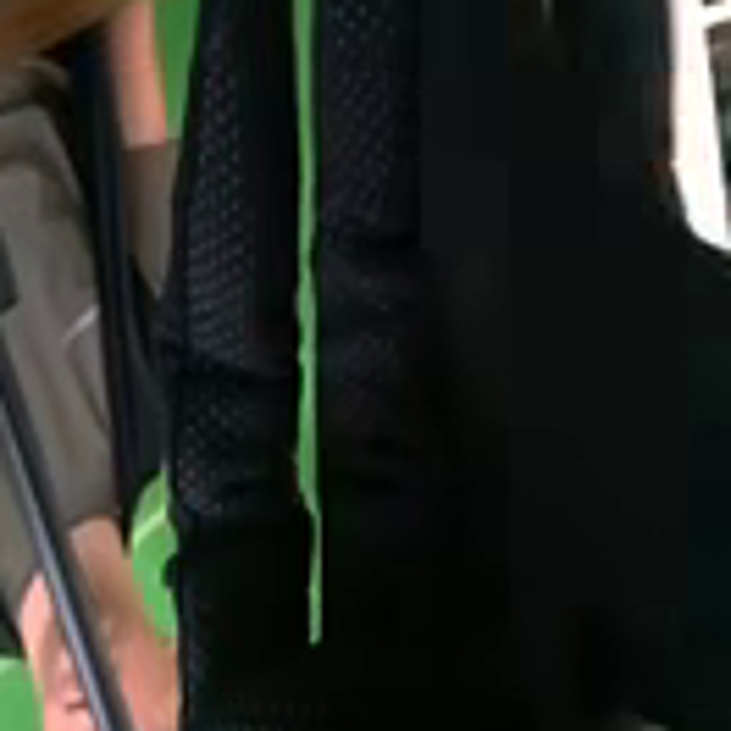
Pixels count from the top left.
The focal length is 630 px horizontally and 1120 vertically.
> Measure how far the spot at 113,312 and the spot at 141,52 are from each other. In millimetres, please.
roughly 175 millimetres
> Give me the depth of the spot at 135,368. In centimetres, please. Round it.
roughly 78 centimetres
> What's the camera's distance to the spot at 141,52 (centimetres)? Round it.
roughly 76 centimetres
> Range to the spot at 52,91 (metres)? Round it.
roughly 0.71 metres
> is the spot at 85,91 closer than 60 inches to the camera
yep
